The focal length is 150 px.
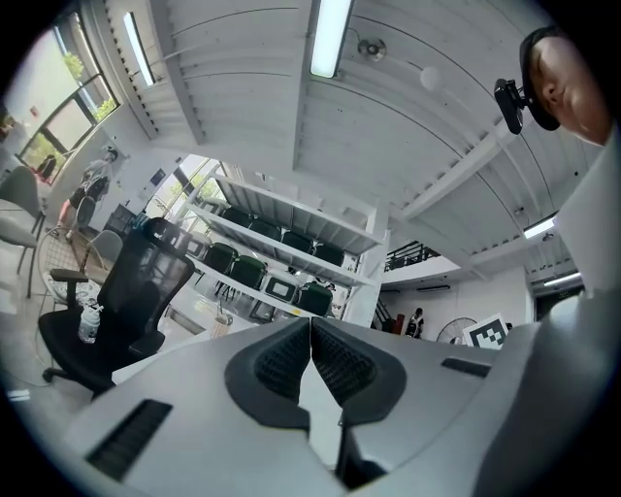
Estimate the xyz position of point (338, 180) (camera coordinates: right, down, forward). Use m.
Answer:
(0.432, -1.126, 2.282)

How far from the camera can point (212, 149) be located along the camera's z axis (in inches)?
87.33

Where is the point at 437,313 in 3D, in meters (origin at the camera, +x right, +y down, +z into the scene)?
(4.114, 2.143, 3.740)

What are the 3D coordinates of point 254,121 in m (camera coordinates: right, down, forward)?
(-0.845, -1.868, 1.695)

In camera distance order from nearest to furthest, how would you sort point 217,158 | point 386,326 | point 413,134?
point 413,134 < point 217,158 < point 386,326

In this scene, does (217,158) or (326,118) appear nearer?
(326,118)

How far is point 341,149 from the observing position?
5.863 feet

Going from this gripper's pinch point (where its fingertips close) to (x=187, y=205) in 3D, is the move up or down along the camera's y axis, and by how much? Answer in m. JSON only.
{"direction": "up", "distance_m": 0.480}

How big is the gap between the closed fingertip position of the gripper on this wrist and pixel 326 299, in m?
1.252

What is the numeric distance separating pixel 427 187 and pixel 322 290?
6.835 ft

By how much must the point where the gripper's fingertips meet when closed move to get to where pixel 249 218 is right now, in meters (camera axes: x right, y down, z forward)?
(-0.629, -0.345, 1.280)

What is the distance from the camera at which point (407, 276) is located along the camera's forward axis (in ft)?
14.752

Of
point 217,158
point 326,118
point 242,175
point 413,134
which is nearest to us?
point 413,134

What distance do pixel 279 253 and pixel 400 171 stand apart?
1944mm

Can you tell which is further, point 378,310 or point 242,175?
point 242,175

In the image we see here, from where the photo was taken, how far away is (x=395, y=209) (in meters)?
2.289

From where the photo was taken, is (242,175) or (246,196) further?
(242,175)

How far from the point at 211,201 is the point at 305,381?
177.7 cm

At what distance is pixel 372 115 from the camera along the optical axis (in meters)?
1.242

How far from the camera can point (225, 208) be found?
4.570 ft

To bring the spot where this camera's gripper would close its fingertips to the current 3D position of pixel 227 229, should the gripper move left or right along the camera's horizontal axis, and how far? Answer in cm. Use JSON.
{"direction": "left", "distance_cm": 94.7}

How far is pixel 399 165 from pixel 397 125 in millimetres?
558

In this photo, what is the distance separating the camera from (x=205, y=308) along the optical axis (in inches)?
54.47

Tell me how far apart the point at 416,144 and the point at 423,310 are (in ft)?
17.569

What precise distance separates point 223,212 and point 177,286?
933 millimetres

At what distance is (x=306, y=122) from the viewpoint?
157.5cm

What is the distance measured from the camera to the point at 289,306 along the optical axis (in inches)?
42.03
